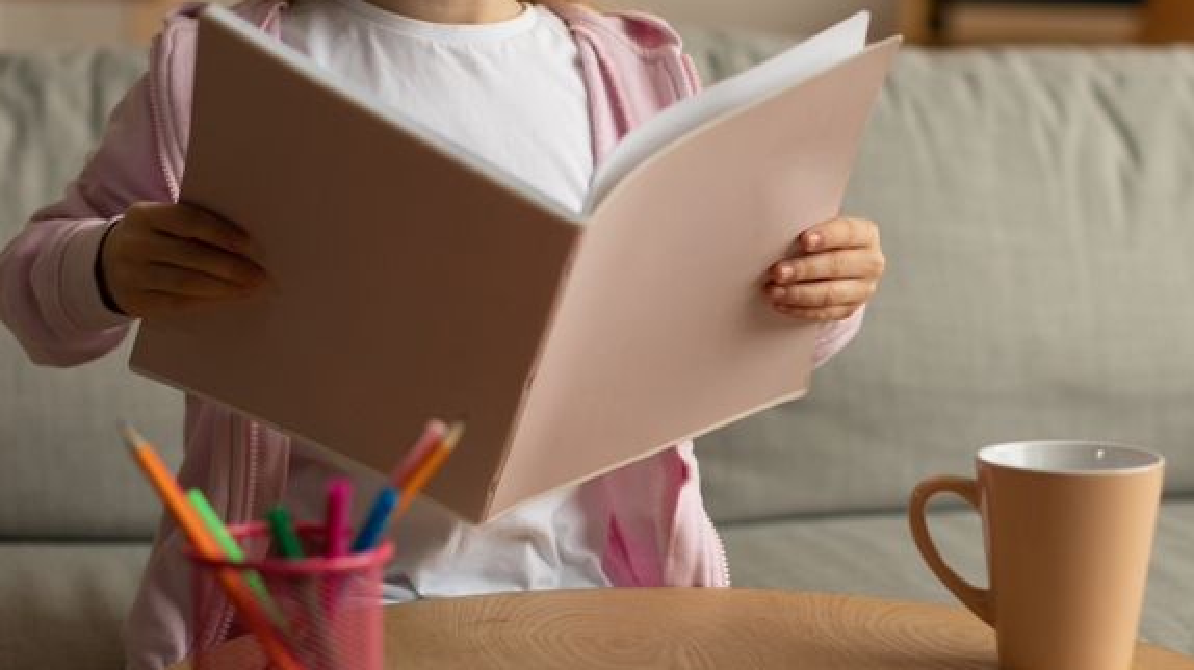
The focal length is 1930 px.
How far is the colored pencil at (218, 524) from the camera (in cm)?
71.0
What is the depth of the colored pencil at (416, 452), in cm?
71.7
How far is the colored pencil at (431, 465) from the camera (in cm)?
70.8
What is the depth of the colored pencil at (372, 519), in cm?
69.8
